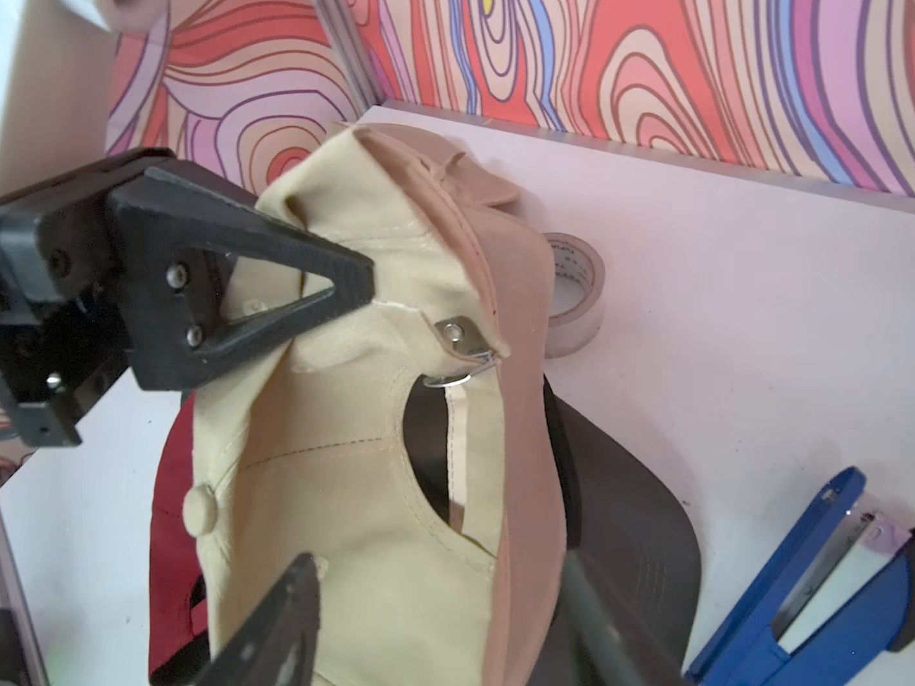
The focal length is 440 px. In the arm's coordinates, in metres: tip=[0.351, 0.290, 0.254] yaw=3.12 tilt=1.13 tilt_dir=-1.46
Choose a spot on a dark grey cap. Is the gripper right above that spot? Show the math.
Dark grey cap: pixel (629, 499)
Where the gripper would land: (549, 646)
Gap right in the picture: about 0.064 m
Gap up in the picture: about 0.070 m
Picture right, in the arm's axes = (cos(yaw), sin(yaw)) = (cos(3.12), sin(3.12)) = (-1.000, 0.022)
Picture up, in the arm's axes = (-sin(yaw), cos(yaw)) = (-0.022, -1.000)
Move = gap right * picture right + gap up * picture up = 0.064 * (-1.000, 0.022) + 0.070 * (-0.022, -1.000) = (-0.066, -0.069) m
New position = tip + move = (0.351, 0.290) + (-0.066, -0.069) = (0.285, 0.221) m
Distance to move = sqrt((-0.066)^2 + (-0.069)^2) = 0.095 m
Lined up (within 0.02 m)? 0.095 >= 0.02, so no
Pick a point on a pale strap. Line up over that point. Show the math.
Pale strap: pixel (456, 451)
Where the gripper would land: (549, 646)
Gap right in the picture: about -0.015 m
Gap up in the picture: about 0.056 m
Picture right, in the arm's axes = (cos(yaw), sin(yaw)) = (cos(3.12), sin(3.12)) = (-1.000, 0.022)
Picture up, in the arm's axes = (-sin(yaw), cos(yaw)) = (-0.022, -1.000)
Move = gap right * picture right + gap up * picture up = -0.015 * (-1.000, 0.022) + 0.056 * (-0.022, -1.000) = (0.014, -0.056) m
New position = tip + move = (0.351, 0.290) + (0.014, -0.056) = (0.365, 0.234) m
Distance to move = sqrt(0.014^2 + (-0.056)^2) = 0.058 m
Lined up before moving (within 0.02 m)? 0.058 >= 0.02, so no
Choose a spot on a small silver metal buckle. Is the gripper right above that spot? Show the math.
Small silver metal buckle: pixel (462, 340)
Where the gripper would land: (549, 646)
Gap right in the picture: about -0.001 m
Gap up in the picture: about 0.075 m
Picture right, in the arm's axes = (cos(yaw), sin(yaw)) = (cos(3.12), sin(3.12)) = (-1.000, 0.022)
Picture up, in the arm's axes = (-sin(yaw), cos(yaw)) = (-0.022, -1.000)
Move = gap right * picture right + gap up * picture up = -0.001 * (-1.000, 0.022) + 0.075 * (-0.022, -1.000) = (-0.001, -0.075) m
New position = tip + move = (0.351, 0.290) + (-0.001, -0.075) = (0.350, 0.215) m
Distance to move = sqrt((-0.001)^2 + (-0.075)^2) = 0.075 m
Lined up (within 0.02 m)? 0.075 >= 0.02, so no
